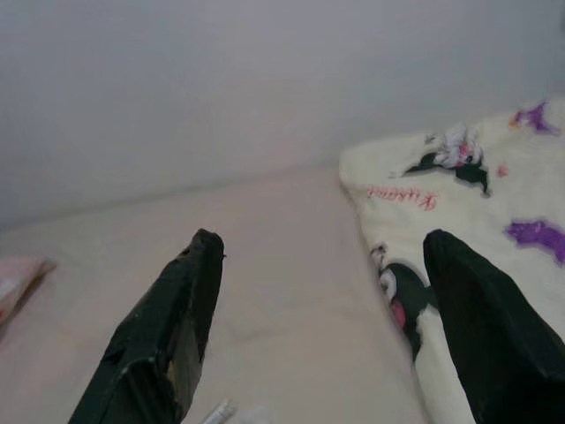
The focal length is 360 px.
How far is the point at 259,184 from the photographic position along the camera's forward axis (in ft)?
3.337

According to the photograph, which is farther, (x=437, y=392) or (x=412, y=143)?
(x=412, y=143)

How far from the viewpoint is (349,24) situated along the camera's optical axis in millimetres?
862

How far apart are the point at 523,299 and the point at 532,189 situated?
29.53 inches

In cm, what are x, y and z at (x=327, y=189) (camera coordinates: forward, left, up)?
(91.7, -10.2, 5.8)

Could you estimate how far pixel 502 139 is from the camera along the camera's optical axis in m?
0.838

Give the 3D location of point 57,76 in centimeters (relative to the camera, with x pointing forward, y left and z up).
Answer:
(90.0, 57.2, 34.0)

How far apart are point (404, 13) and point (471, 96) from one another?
0.288 metres

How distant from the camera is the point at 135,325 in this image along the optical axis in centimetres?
6.8

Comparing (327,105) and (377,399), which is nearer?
(377,399)

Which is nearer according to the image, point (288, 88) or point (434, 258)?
point (434, 258)

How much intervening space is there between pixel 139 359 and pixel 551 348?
71 millimetres

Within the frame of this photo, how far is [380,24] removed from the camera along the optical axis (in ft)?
2.837

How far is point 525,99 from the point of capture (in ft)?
3.184

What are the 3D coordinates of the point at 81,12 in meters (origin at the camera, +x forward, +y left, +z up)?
(0.834, 0.475, 0.462)

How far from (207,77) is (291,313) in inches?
24.50

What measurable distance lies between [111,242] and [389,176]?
2.312 feet

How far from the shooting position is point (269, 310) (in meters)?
0.642

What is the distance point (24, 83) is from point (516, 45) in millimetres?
1236

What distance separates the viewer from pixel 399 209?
0.712 m

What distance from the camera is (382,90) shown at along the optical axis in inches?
37.12

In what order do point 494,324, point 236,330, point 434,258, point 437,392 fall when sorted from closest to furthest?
1. point 494,324
2. point 434,258
3. point 437,392
4. point 236,330

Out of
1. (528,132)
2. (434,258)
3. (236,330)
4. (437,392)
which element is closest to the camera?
(434,258)
